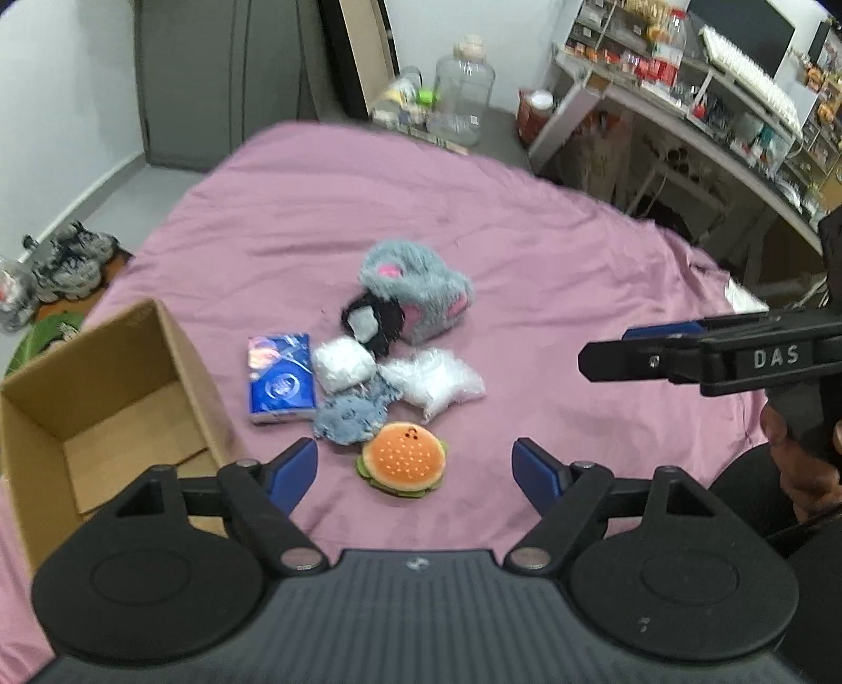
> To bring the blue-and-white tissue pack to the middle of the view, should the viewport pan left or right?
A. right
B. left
B
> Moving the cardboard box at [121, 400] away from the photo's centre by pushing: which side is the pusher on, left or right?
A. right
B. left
A
